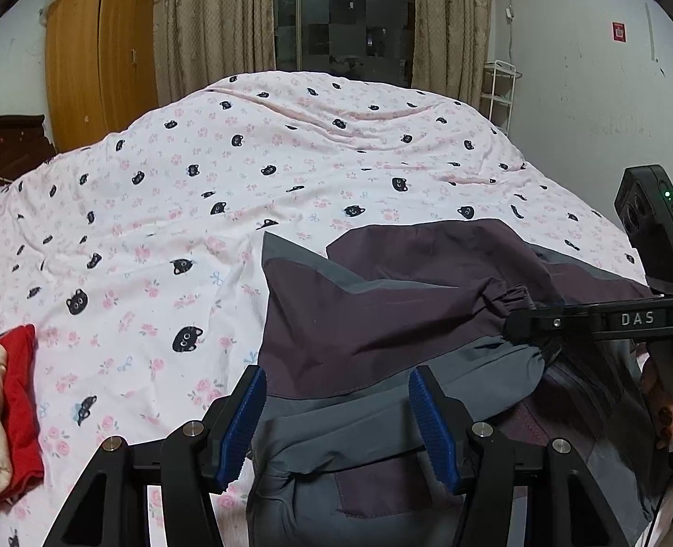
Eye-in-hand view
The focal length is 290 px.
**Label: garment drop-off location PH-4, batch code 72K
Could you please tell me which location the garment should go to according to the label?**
The garment should go to location PH-4.

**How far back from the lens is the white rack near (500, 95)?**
~151 centimetres

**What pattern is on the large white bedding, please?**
Black cat faces and pink flowers

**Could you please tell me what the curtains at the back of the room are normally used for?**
Covering the window

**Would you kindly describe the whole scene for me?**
A bed covered with white patterned bedding fills much of the view, with a dark maroon and grey garment lying on it. Black gripper parts, some with blue pads, reach in from the bottom and the right. Behind the bed are a wooden cabinet, curtains around a dark window and a pale wall with a small white rack.

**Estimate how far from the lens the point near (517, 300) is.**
~18 centimetres

